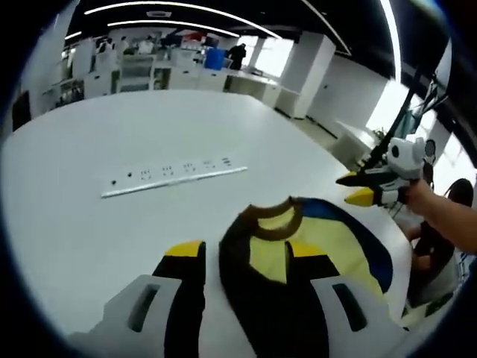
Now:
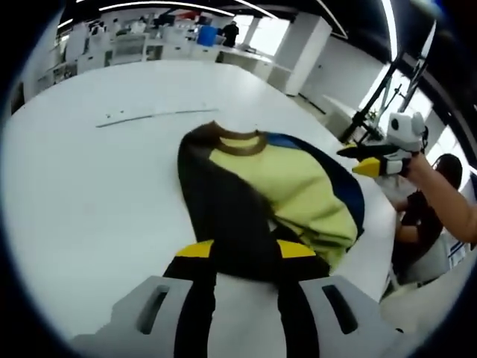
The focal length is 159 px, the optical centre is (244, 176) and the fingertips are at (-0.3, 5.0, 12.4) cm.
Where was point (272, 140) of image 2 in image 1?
[307, 210]
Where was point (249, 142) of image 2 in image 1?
[285, 218]
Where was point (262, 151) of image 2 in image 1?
[299, 227]
